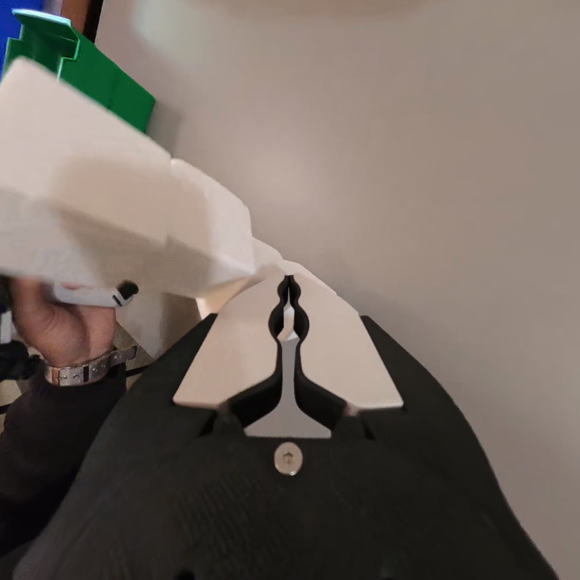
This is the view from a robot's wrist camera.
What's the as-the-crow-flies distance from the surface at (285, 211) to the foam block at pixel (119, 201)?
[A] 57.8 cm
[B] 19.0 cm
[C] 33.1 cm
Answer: [B] 19.0 cm
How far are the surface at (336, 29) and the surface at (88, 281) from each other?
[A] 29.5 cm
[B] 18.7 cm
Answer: [A] 29.5 cm
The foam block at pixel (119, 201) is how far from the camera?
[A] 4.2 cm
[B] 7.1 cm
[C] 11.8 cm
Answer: [B] 7.1 cm
